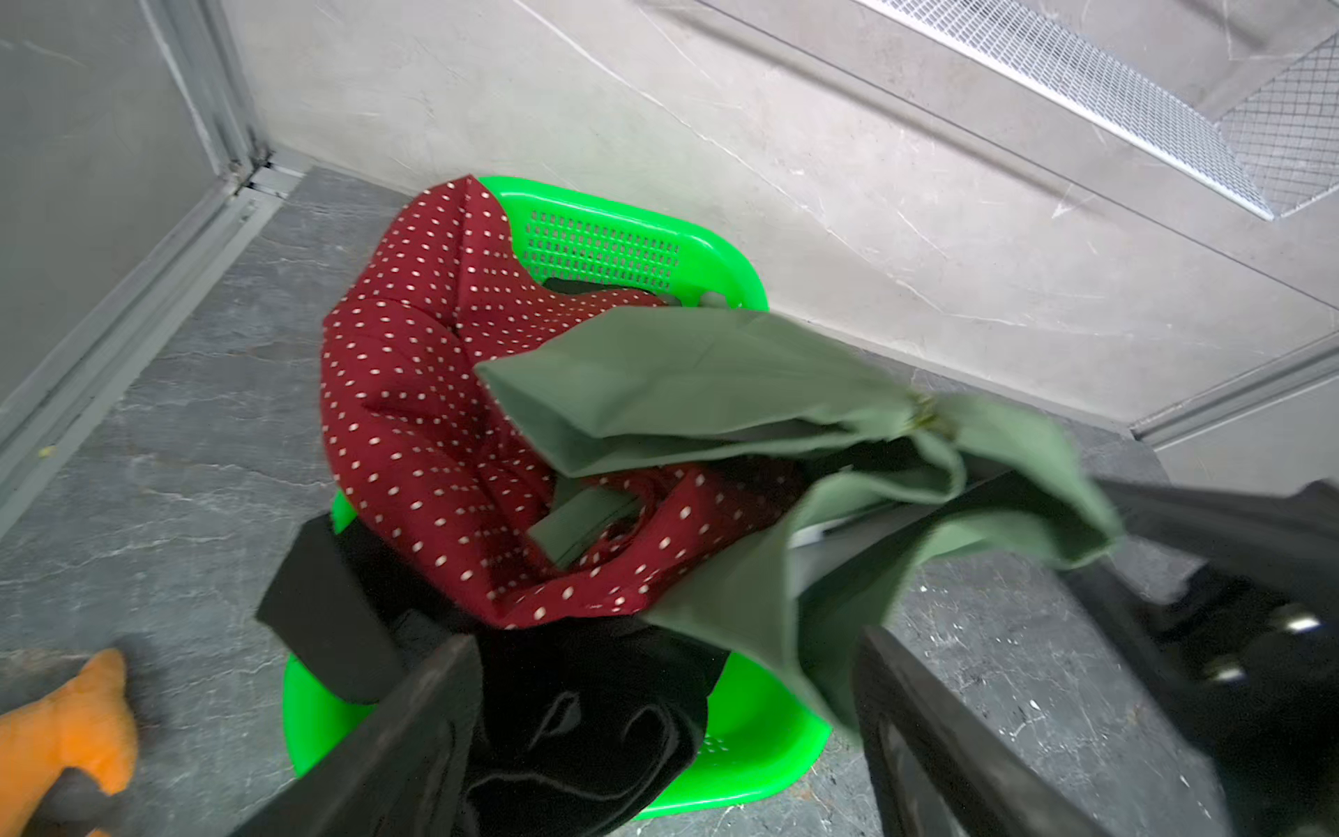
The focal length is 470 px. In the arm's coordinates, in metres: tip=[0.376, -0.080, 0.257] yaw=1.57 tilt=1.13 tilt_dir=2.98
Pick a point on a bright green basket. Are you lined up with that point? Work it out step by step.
Bright green basket: at (593, 239)
Spot straight below the gripper: (538, 731)
Error right in the picture ~ -0.013 m, after correcting for the viewing angle (in raw pixels, the point is right of the landing spot)
Error up in the picture ~ 0.335 m
Picture right, in the arm's axes = (cos(yaw), sin(yaw)) = (cos(1.57), sin(1.57)) = (0.001, 1.000)
Picture up, in the arm's axes = (-sin(yaw), cos(yaw)) = (-1.000, 0.001)
Move = error right * picture right + error up * picture up = -0.013 * (0.001, 1.000) + 0.335 * (-1.000, 0.001) = (-0.335, -0.013) m
Target = tip + move = (0.376, -0.080) + (-0.335, -0.013) = (0.041, -0.093) m
Length of the move = sqrt((-0.335)**2 + (-0.013)**2) = 0.335 m
Lined up (within 0.02 m)? 0.335 >= 0.02, so no
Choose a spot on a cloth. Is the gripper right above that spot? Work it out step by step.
Cloth: at (439, 475)
Spot straight below the gripper: (538, 731)
Error right in the picture ~ -0.072 m
Error up in the picture ~ 0.089 m
Picture right, in the arm's axes = (cos(yaw), sin(yaw)) = (cos(1.57), sin(1.57)) = (0.001, 1.000)
Picture up, in the arm's axes = (-sin(yaw), cos(yaw)) = (-1.000, 0.001)
Move = error right * picture right + error up * picture up = -0.072 * (0.001, 1.000) + 0.089 * (-1.000, 0.001) = (-0.089, -0.072) m
Target = tip + move = (0.376, -0.080) + (-0.089, -0.072) = (0.287, -0.152) m
Length of the move = sqrt((-0.089)**2 + (-0.072)**2) = 0.114 m
Lined up (within 0.02 m)? 0.114 >= 0.02, so no
